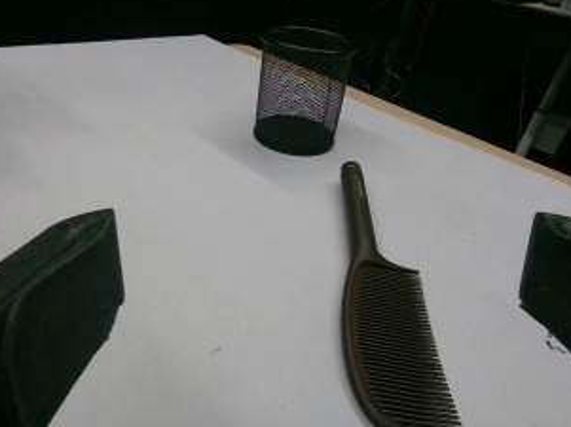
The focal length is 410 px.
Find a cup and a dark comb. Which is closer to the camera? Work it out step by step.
Cup: pixel (308, 54), depth ~ 33.7 cm
Dark comb: pixel (393, 367), depth ~ 20.1 cm
Comparison: 20.1 < 33.7
Closer: dark comb
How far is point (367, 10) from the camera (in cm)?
181.8
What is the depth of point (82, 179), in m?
0.31
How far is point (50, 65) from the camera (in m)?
0.50
